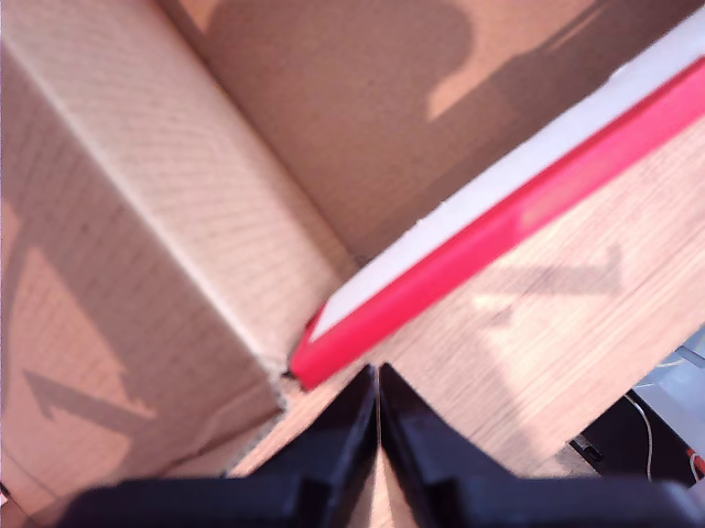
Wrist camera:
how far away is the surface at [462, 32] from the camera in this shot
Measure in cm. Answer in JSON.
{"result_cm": 18.2}
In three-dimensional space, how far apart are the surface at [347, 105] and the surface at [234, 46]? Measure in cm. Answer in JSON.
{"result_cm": 4.8}
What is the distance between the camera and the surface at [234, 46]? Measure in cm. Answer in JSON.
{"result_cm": 19.0}
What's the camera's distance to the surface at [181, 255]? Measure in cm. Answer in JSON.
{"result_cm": 7.9}
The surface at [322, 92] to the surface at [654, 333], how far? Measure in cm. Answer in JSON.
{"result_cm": 16.1}
